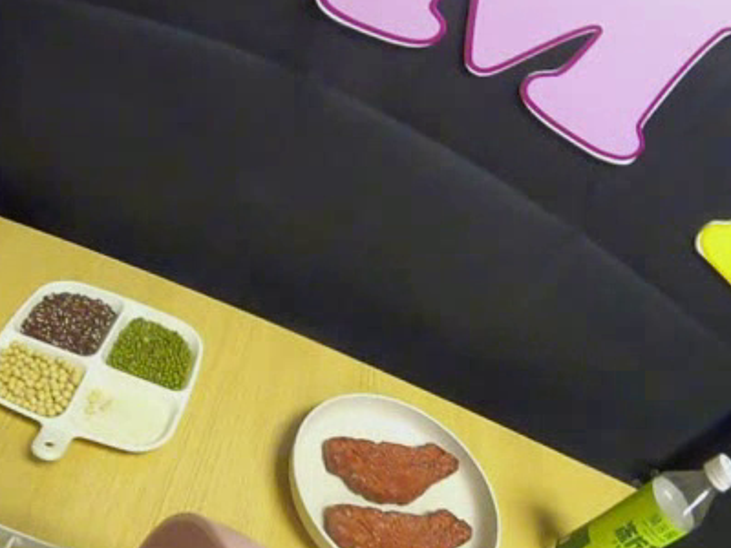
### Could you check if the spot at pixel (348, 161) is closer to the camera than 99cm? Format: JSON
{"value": true}

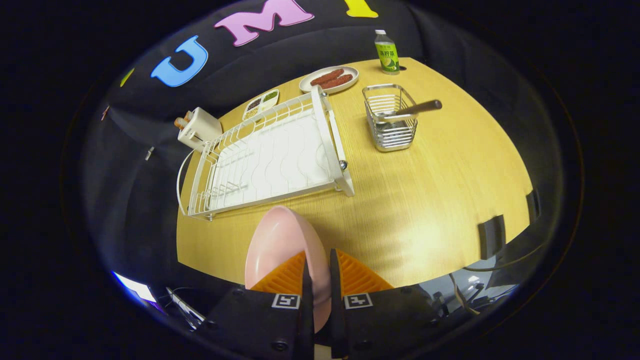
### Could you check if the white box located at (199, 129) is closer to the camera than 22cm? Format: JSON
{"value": false}

